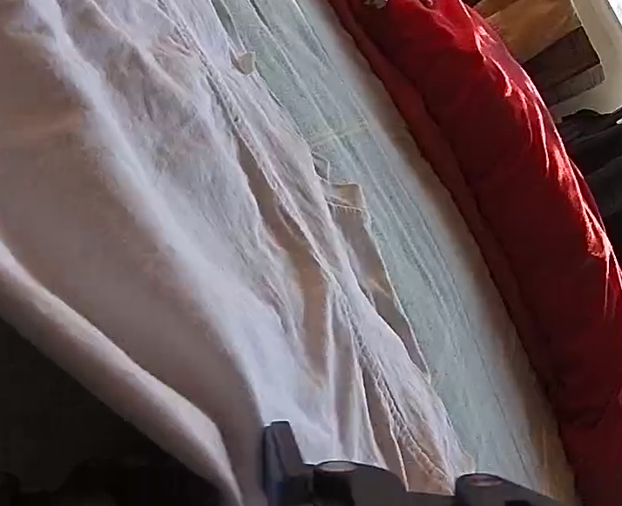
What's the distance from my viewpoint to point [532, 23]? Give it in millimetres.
Somewhere near 1585 millimetres.
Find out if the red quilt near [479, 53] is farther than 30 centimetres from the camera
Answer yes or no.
yes
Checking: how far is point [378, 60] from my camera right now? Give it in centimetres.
Estimated at 66.6 centimetres.
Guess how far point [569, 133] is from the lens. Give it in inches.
It's roughly 69.7 inches from the lens.
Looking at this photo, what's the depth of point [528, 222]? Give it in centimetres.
It's roughly 68.3 centimetres from the lens.
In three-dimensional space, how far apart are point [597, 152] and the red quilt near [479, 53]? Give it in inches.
The distance is about 33.9 inches.
